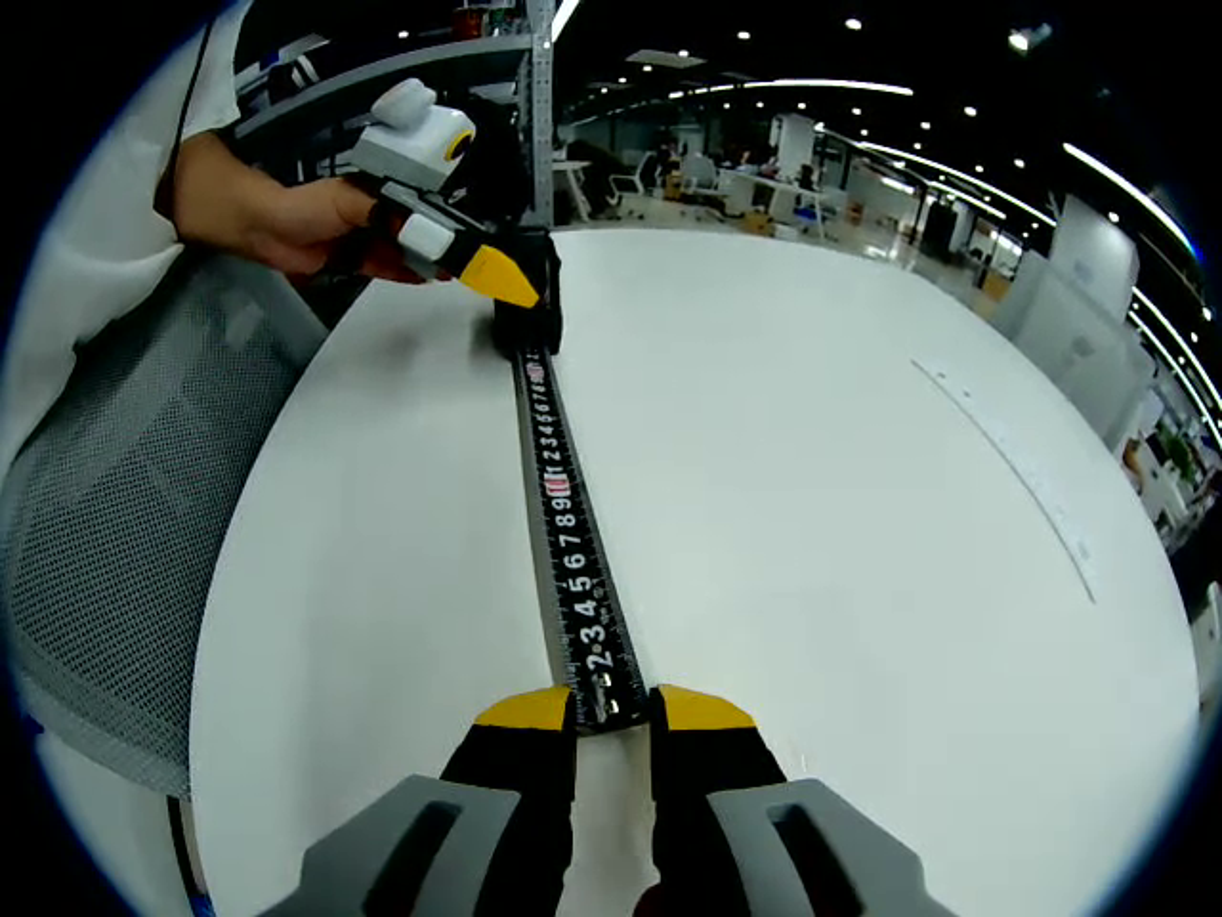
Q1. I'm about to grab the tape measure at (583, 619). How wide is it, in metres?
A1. about 0.026 m

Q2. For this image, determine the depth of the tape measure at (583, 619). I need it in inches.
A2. about 5.0 in

